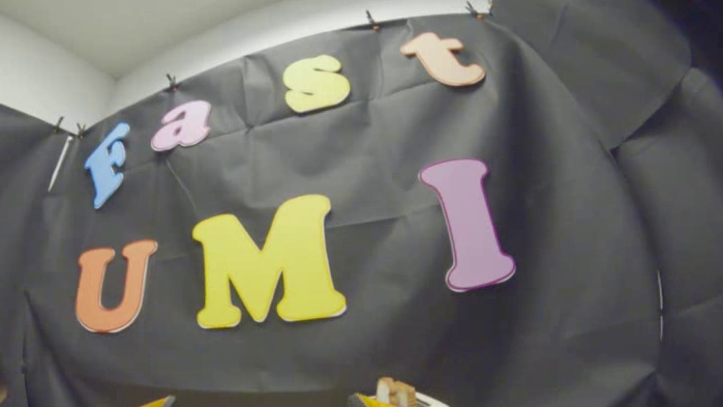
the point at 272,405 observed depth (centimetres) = 57.2
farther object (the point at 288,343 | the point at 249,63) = point at 249,63
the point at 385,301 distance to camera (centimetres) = 65.4
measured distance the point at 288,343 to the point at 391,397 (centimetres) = 26.9
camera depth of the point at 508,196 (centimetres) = 72.2
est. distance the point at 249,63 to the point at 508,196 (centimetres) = 97.8
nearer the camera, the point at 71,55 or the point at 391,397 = point at 391,397
